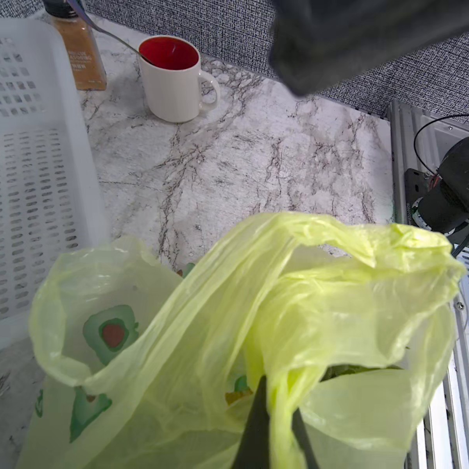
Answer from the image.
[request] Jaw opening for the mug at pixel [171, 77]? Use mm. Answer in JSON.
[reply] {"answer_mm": 87}
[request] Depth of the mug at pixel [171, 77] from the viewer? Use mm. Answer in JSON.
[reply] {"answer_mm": 352}
